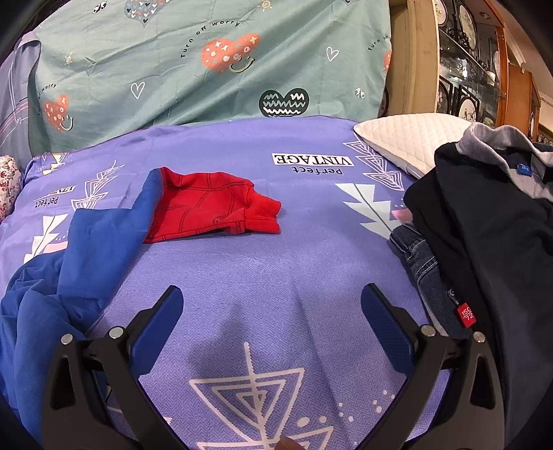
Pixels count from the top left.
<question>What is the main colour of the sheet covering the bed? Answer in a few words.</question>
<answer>Purple-blue</answer>
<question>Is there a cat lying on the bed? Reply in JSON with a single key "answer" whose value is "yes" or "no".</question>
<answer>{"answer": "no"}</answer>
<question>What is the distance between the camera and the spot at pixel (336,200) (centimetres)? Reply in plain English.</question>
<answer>The distance between the camera and the spot at pixel (336,200) comes out to 32.8 centimetres.</answer>
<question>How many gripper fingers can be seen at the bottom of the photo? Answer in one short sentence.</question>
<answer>There are two gripper fingers.</answer>
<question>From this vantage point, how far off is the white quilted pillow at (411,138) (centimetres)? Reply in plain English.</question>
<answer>The distance from the camera to the white quilted pillow at (411,138) is 36.2 centimetres.</answer>
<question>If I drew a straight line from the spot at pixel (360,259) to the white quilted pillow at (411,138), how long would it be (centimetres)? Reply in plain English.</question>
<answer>In the real scene, the spot at pixel (360,259) and the white quilted pillow at (411,138) are separated by 32.8 centimetres, point to point.</answer>
